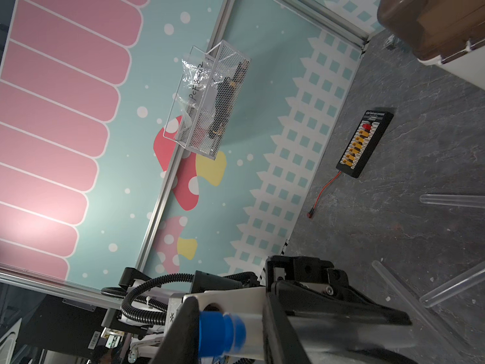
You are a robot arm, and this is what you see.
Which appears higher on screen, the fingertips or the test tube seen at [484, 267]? the test tube seen at [484, 267]
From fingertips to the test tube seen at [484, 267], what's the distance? 13.8 in
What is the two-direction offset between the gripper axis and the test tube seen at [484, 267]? right by 12.0 in / down by 4.2 in
